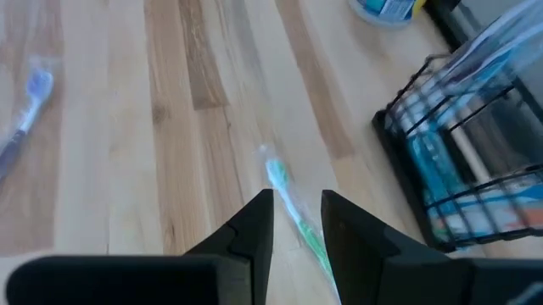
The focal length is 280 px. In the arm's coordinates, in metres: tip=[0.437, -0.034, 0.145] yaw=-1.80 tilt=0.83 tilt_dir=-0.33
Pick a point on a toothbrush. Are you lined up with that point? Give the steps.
Toothbrush: pixel (40, 81)
Spot straight below the gripper: (265, 250)
Error right in the image ≈ -0.231 m
Error up in the image ≈ 0.154 m
Image right, in the arm's axes = (cos(yaw), sin(yaw)) = (cos(-1.80), sin(-1.80)) = (-0.227, -0.974)
Image up, in the arm's axes = (-sin(yaw), cos(yaw)) = (0.974, -0.227)
Move = error right × image right + error up × image up = -0.231 × (-0.227, -0.974) + 0.154 × (0.974, -0.227) = (0.202, 0.190) m
Goal = tip + move = (0.437, -0.034) + (0.202, 0.190) = (0.639, 0.156) m
Length of the move = √(0.202² + 0.190²) = 0.277 m
Lined up (within 0.02 m)? 0.277 ≥ 0.02, so no
